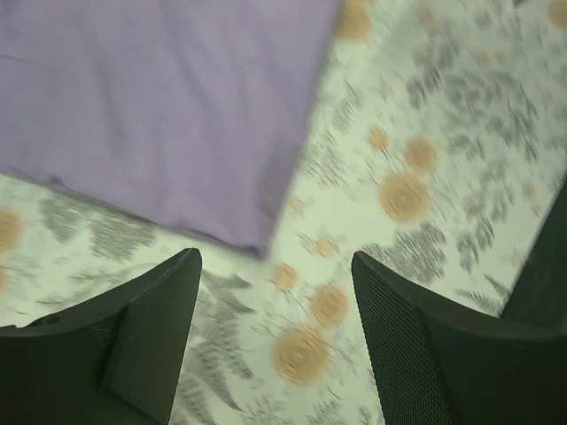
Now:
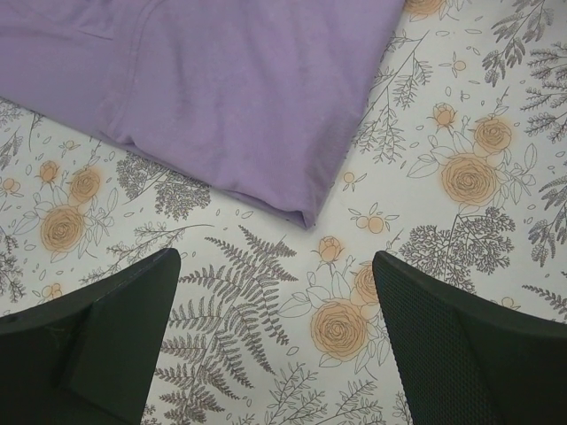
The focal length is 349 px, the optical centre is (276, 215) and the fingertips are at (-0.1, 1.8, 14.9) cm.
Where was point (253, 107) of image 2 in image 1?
[193, 136]
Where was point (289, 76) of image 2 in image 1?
[227, 102]
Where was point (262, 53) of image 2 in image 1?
[197, 78]
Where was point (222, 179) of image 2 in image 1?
[167, 213]
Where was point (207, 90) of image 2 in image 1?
[141, 119]
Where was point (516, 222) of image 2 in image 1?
[446, 235]
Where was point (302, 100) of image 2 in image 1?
[244, 127]
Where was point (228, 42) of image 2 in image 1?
[158, 64]
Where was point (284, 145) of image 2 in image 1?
[230, 176]
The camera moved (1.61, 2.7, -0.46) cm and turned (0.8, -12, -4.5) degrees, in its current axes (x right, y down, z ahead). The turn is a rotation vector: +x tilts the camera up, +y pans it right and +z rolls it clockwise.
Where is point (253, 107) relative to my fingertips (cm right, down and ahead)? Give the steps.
Match in image 1: (193, 136)
Lens distortion: small
Corrected for the turn = (193, 136) rotated by (-0.8, 12, 4.5) degrees = (274, 140)
Disparity in y = 140 - 107 = 33 px
Pixels from centre = 140 - 215 = -75 px
Depth = (focal length * move down - pixels from centre * move ahead) / disparity = (349 * 2.7 - (-75) * (-0.46)) / 33 = (942.3 - 34.5) / 33 = 907.8 / 33 = 27.5 cm
Right of the camera = (x - centre x) * depth / focal length = (253 - 276) * 27.5 / 349 = -1.8 cm
Down from the camera = (y - centre y) * depth / focal length = (107 - 215) * 27.5 / 349 = -8.5 cm
From the fingertips = (right, down, depth) - fingertips = (-1.8, -8.5, 27.5) - (-0.1, 1.8, 14.9) = (-1.7, -10.3, 12.6) cm
Between the fingers? no
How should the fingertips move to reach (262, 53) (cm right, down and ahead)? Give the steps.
Match in image 1: (197, 78)
Lens distortion: small
Corrected for the turn = (197, 78) rotated by (-0.8, 12, 4.5) degrees = (282, 84)
Disparity in y = 84 - 53 = 31 px
Pixels from centre = 84 - 215 = -131 px
Depth = (focal length * move down - pixels from centre * move ahead) / disparity = (349 * 2.7 - (-131) * (-0.46)) / 31 = (942.3 - 60.26) / 31 = 882.04 / 31 = 28.5 cm
Right of the camera ≈ -1.1 cm
Down from the camera ≈ -13.4 cm
From the fingertips = (right, down, depth) - fingertips = (-1.1, -13.4, 28.5) - (-0.1, 1.8, 14.9) = (-1.0, -15.2, 13.6) cm
Between the fingers? no
